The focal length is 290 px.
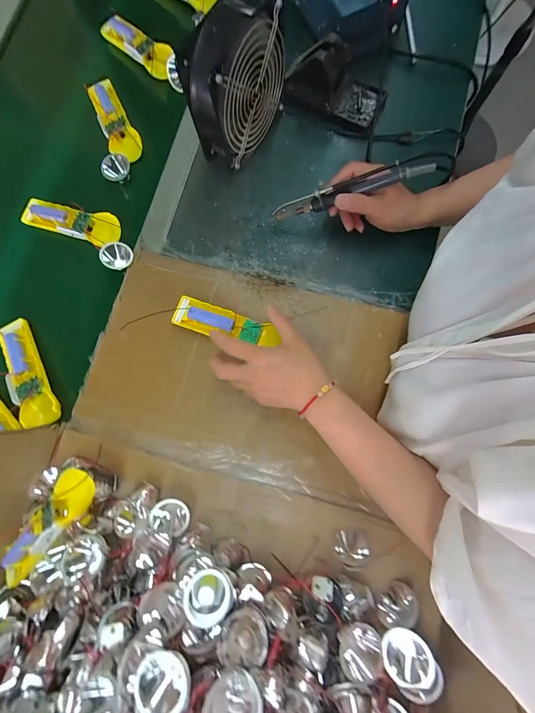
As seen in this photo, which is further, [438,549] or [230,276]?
[230,276]

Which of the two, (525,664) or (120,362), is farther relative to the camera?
(120,362)

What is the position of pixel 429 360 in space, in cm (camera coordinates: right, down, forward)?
(14.4, 0.4, 26.1)

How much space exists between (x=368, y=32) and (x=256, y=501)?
2.076 feet

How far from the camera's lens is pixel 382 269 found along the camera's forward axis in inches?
16.34

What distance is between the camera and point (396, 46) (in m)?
0.43

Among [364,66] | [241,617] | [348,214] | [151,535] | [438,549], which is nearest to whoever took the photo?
[438,549]

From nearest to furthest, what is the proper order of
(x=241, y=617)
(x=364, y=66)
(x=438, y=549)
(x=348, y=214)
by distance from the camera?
(x=438, y=549), (x=241, y=617), (x=348, y=214), (x=364, y=66)

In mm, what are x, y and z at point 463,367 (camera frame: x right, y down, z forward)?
(153, 9, 229)

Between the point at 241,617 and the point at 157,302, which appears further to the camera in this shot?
the point at 157,302

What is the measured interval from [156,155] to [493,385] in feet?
1.74

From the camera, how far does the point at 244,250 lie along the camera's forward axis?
0.43 metres

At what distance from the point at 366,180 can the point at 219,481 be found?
1.351 feet

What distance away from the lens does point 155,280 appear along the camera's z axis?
42.8cm

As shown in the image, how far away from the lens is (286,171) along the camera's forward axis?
0.46 metres

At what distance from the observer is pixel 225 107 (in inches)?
13.54

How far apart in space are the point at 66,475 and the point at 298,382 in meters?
0.27

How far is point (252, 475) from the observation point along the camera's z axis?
37.2cm

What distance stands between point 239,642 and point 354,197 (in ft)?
1.59

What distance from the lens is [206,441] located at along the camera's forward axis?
0.39 m

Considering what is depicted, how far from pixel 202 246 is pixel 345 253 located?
0.693ft

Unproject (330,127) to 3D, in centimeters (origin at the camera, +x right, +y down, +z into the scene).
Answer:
(9.5, -34.5, 44.3)

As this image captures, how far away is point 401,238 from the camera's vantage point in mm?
415
